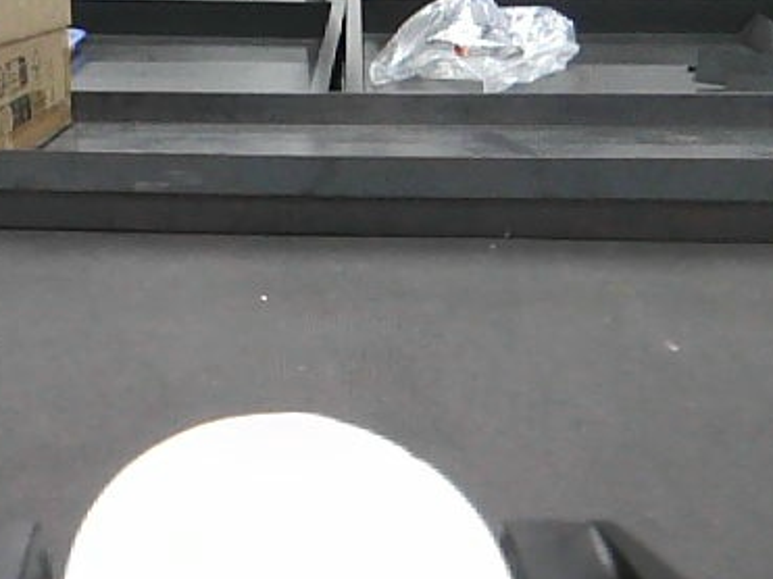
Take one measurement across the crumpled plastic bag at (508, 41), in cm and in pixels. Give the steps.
True span ≈ 26.5 cm
Opposite edges: (391, 37), (577, 44)
Span in pixels = √((577 - 391)² + (44 - 37)²) = 186 px
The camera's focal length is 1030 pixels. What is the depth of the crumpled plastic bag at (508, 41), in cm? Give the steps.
Distance = focal length · true span / span in pixels = 1030 · 26.5 / 186 = 146.7 cm
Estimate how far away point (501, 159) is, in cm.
85.9
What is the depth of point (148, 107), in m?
1.16
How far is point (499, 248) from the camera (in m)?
0.88
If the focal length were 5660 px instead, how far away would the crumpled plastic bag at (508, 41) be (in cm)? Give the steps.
Distance = focal length · true span / span in pixels = 5660 · 26.5 / 186 = 806.4 cm
